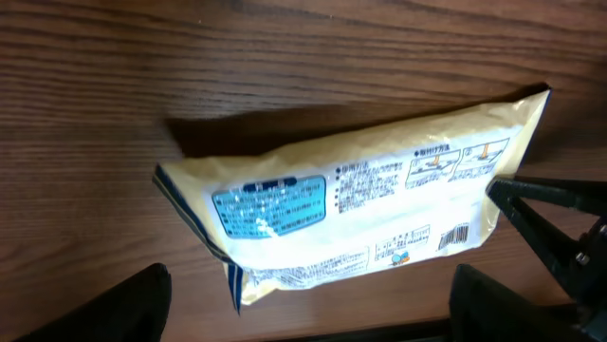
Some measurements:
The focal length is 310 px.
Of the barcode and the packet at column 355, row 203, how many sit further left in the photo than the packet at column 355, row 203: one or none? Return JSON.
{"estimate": "none"}
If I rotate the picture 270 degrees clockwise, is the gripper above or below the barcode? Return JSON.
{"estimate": "below"}
